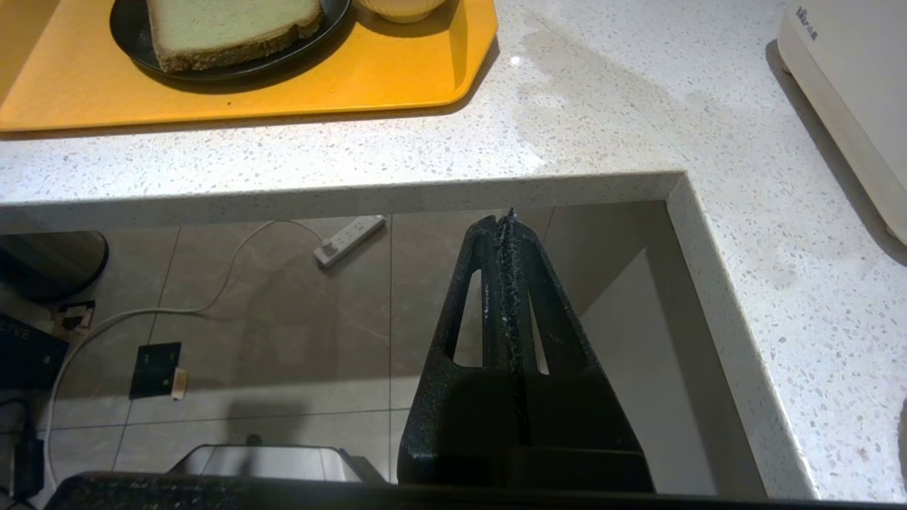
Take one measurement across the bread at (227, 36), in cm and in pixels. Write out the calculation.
Real span ≈ 12.6 cm
Opposite edges: (151, 36), (310, 36)
Span in pixels = 310 - 151 = 159 px
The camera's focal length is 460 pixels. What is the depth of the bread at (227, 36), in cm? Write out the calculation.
Depth = focal length · real span / span in pixels = 460 · 12.6 / 159 = 36.5 cm
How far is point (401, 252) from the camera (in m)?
1.326
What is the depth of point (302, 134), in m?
0.359
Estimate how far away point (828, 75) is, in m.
0.320
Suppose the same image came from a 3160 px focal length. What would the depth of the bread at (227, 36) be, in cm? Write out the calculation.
Depth = focal length · real span / span in pixels = 3160 · 12.6 / 159 = 250.4 cm
